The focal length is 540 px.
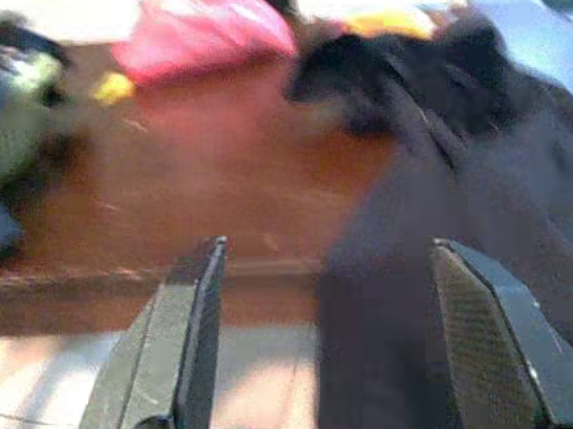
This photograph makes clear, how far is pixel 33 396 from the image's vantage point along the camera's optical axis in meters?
1.135

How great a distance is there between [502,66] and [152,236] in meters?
0.282

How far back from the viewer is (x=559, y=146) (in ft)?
1.137

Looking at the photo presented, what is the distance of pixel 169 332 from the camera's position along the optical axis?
0.259 feet

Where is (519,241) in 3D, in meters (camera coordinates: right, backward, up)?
(0.132, -0.304, -0.015)

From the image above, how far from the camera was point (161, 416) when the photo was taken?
6.7 centimetres

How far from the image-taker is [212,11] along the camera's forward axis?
2.160ft

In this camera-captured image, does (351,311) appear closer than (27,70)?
Yes

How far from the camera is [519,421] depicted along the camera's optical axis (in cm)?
7.6

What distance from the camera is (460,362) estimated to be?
9.9cm

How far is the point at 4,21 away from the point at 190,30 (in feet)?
0.715

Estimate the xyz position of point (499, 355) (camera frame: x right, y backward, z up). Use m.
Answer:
(0.032, -0.082, -0.021)

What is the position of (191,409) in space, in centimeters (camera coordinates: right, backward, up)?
(-1.3, -7.4, -2.7)

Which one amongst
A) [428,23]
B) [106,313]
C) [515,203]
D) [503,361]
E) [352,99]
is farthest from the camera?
[428,23]

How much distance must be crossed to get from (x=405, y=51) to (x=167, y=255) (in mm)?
255

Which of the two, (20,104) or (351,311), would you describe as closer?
(351,311)

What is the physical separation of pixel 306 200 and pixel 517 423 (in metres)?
0.336

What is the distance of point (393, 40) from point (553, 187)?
207 mm

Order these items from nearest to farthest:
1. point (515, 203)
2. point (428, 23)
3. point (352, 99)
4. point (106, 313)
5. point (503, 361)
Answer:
point (503, 361) < point (515, 203) < point (106, 313) < point (352, 99) < point (428, 23)

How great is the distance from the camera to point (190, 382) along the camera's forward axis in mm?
74

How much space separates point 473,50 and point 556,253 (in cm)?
16.5

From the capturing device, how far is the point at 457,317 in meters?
0.101

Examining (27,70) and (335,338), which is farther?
(27,70)
